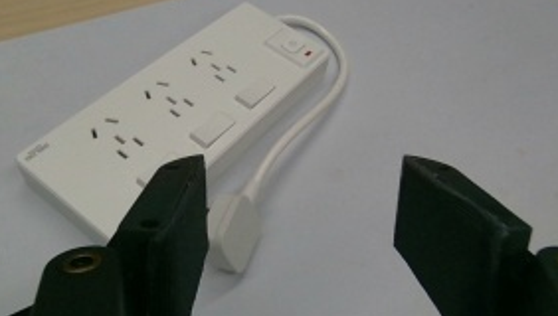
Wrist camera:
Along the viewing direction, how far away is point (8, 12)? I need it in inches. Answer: Depth: 14.6 in.
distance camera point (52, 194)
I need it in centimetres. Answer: That's 23.2 cm.
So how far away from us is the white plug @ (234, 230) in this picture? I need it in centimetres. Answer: Its depth is about 22.7 cm.
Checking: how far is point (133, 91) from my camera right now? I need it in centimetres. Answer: It's about 27.9 cm away.
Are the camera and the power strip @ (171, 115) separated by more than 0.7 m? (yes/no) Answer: No.
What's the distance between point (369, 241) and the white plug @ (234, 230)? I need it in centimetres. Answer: 8.9 cm
